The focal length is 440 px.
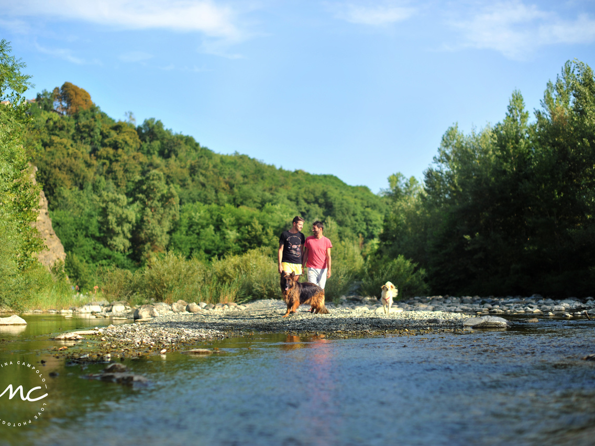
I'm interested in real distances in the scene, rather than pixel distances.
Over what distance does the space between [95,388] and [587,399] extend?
12.6 ft

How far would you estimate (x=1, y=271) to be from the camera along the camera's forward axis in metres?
11.7

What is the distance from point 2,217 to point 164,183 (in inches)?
1255

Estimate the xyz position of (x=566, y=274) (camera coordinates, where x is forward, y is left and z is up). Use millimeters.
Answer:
(17528, -10677, -2046)

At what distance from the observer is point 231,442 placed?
251 cm

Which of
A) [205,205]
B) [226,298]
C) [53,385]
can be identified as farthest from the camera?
[205,205]

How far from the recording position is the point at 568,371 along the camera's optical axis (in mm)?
4114

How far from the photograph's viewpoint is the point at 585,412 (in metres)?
2.93

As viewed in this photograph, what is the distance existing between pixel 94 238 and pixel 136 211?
14.6 feet

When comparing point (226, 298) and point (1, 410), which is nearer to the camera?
point (1, 410)

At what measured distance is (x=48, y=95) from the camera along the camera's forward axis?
180 ft

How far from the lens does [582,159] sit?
18438 mm

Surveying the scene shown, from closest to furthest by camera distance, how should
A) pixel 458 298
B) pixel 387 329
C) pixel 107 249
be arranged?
pixel 387 329, pixel 458 298, pixel 107 249

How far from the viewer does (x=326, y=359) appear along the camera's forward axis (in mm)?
5009

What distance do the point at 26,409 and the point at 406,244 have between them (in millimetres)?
28447

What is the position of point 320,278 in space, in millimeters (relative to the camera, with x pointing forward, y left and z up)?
(10087, -523, -1284)

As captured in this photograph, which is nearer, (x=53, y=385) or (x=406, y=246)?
(x=53, y=385)

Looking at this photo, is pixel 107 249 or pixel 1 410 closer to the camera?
pixel 1 410

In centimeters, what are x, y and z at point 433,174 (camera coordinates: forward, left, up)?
(3530, -1089, 388)

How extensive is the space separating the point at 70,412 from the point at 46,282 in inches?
622

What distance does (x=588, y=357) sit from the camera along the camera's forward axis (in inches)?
186

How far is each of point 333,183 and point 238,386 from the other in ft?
220

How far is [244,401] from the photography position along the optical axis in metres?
3.34
